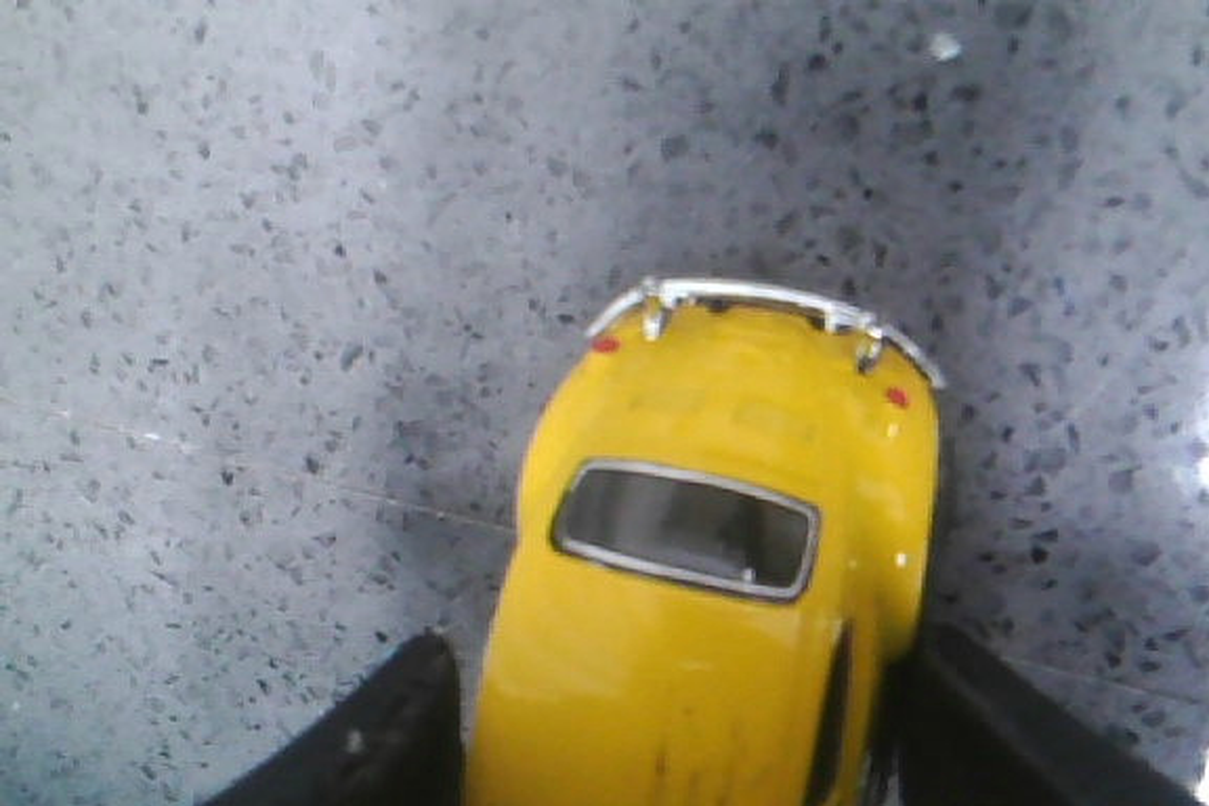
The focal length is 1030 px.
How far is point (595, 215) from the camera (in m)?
0.13
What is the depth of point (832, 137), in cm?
11.7
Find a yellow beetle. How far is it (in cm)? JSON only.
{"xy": [710, 599], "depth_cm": 9.0}
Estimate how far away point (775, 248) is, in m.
0.12
